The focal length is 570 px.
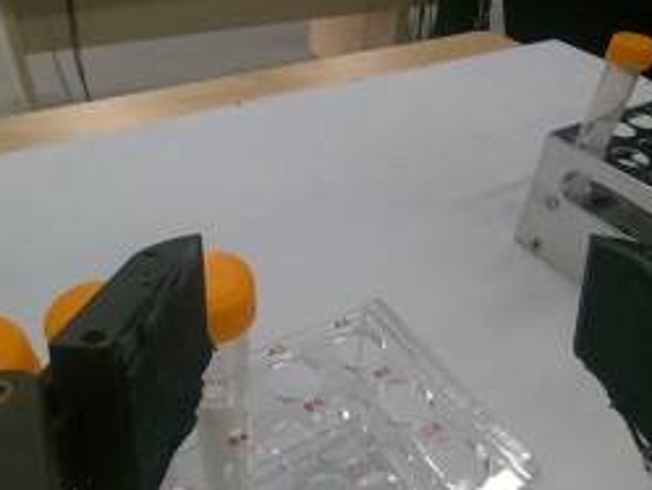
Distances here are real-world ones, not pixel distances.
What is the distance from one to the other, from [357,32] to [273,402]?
1869 mm

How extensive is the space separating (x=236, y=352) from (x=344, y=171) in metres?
0.28

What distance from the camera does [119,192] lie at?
1.215 ft

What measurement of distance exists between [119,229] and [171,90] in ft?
0.78

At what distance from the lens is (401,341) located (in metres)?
0.19

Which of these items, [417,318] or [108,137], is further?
[108,137]

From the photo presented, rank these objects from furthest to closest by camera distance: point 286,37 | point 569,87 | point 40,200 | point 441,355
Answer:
point 286,37, point 569,87, point 40,200, point 441,355

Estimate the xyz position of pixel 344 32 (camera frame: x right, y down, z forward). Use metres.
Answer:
(0.066, -0.752, 2.043)

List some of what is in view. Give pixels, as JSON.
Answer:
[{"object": "clear rack", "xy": [370, 449]}, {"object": "capped tubes", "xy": [223, 344]}]

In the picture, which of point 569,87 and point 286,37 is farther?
point 286,37

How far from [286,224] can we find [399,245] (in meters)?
0.07

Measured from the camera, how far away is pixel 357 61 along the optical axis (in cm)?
62.2

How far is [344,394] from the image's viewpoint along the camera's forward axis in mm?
172

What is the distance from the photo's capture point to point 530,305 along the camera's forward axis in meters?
0.31

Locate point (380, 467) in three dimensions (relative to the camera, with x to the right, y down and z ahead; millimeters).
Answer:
(15, 61, 153)

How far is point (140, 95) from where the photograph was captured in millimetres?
525

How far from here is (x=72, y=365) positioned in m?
0.07

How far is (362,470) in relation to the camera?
0.15m
